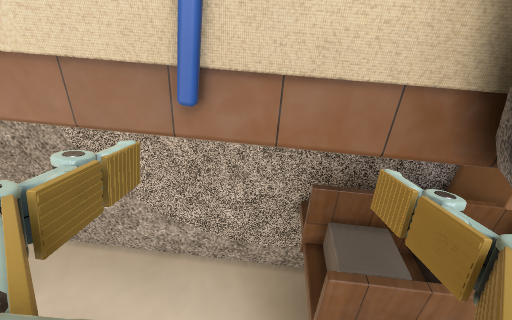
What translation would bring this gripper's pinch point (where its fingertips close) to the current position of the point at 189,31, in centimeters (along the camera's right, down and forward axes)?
(-7.3, -14.8, 8.2)

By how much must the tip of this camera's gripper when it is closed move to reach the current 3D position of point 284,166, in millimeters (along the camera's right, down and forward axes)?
(129, 18, 1019)

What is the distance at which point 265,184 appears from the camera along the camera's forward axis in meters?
1.276

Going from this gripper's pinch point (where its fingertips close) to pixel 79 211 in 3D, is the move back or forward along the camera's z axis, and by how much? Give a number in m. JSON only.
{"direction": "back", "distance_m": 0.067}

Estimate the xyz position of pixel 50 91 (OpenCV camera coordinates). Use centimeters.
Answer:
(-27.1, -9.0, 35.0)

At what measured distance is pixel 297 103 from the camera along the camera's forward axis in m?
0.328

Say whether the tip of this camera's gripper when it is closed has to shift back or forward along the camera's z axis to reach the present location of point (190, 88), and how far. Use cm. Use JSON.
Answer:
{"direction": "forward", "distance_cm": 11.1}

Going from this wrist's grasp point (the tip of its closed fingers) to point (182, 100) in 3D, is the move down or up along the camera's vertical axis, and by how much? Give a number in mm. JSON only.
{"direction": "up", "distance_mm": 83}

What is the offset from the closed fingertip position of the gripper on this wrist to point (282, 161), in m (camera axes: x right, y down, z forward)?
(0.118, -0.005, 1.008)

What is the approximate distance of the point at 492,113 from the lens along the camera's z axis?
1.024 ft

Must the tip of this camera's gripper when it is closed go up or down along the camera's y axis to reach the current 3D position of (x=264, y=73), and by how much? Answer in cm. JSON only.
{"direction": "up", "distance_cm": 11.4}

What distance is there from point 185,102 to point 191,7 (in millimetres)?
101

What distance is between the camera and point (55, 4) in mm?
293

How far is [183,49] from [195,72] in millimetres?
27

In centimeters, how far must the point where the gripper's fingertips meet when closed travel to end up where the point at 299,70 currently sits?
16.0

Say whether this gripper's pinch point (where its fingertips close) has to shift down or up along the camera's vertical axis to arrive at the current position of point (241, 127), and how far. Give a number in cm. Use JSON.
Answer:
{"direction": "up", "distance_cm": 5.5}

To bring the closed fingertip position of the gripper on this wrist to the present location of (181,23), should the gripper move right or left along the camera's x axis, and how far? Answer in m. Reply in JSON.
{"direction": "left", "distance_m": 0.080}

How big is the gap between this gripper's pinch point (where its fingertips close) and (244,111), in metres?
0.158

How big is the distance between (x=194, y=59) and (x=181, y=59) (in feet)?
0.047

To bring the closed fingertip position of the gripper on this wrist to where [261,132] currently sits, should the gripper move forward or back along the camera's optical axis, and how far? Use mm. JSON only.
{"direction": "forward", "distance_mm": 151}
